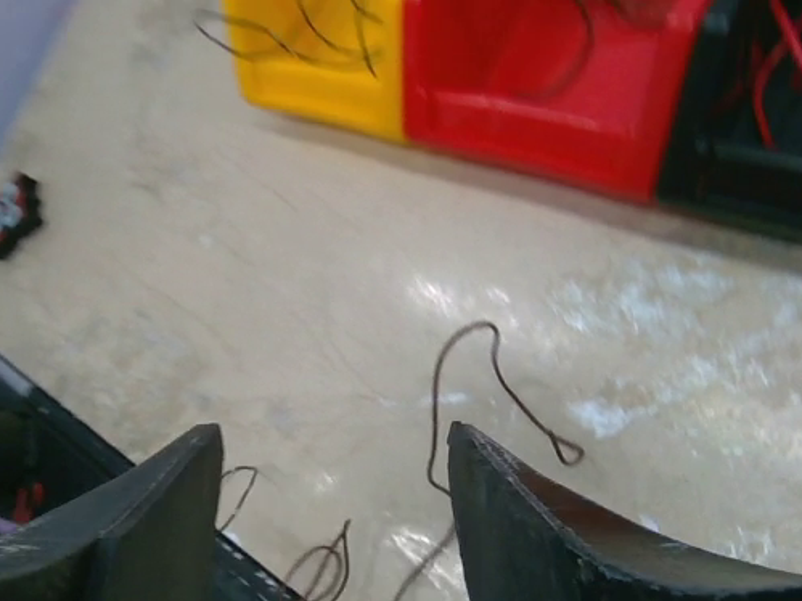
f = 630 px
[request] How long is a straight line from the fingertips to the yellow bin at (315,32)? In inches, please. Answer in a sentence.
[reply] The distance from the fingertips to the yellow bin at (315,32) is 12.4 in.
